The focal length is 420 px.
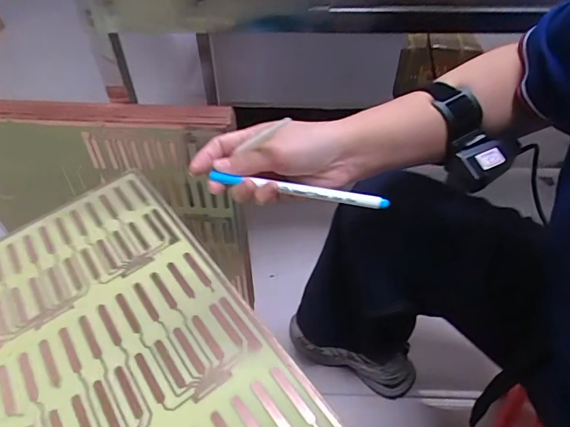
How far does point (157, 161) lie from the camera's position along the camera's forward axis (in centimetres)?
62.5

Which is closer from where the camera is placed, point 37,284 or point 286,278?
point 37,284

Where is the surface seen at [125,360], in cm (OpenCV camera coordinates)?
(-14.0, 12.9, 37.0)

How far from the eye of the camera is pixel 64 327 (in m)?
0.401

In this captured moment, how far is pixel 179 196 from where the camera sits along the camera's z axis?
678 mm

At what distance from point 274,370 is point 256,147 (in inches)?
7.37

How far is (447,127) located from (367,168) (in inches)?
3.21

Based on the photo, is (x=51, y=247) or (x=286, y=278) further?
(x=286, y=278)

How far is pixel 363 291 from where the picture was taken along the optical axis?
64.9cm

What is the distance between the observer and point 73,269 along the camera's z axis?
44.7 centimetres

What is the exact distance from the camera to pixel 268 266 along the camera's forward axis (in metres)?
0.997

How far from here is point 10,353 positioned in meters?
0.388

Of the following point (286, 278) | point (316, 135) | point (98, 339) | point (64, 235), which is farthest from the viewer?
point (286, 278)

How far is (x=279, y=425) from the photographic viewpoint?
12.64 inches

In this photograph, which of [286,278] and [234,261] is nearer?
[234,261]

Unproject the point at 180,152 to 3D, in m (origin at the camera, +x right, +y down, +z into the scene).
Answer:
(-0.153, -0.088, 0.613)

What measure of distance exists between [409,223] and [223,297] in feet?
0.985

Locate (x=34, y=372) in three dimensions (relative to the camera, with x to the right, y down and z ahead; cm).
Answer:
(-22.1, 14.0, 37.0)

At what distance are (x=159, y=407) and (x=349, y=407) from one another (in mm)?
552

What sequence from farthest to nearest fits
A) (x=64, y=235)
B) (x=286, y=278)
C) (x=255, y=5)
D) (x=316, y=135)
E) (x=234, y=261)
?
(x=286, y=278) → (x=234, y=261) → (x=255, y=5) → (x=64, y=235) → (x=316, y=135)

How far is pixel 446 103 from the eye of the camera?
1.222ft

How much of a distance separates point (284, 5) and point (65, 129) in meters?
0.348

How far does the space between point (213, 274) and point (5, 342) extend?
0.203 m
